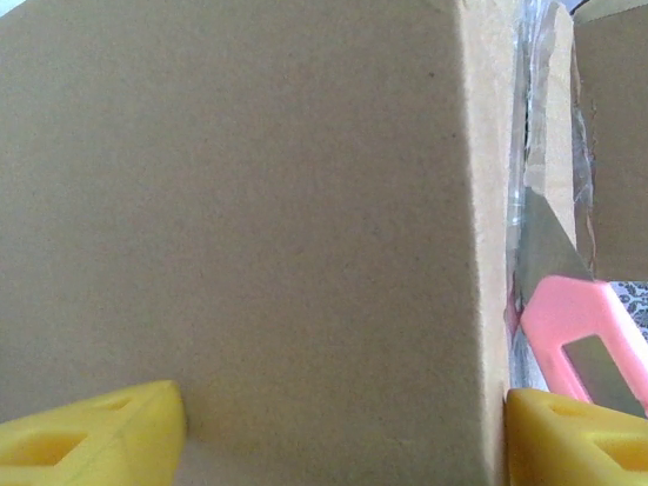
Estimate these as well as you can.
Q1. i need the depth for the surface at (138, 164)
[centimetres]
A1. approx. 9.0cm

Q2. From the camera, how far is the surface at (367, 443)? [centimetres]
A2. approx. 7.4cm

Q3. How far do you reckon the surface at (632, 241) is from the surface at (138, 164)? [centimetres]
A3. approx. 22.6cm

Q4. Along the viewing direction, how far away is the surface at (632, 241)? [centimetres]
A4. approx. 21.9cm

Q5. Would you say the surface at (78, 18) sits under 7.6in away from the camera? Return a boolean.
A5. true

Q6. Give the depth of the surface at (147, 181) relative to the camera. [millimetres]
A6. approx. 89mm

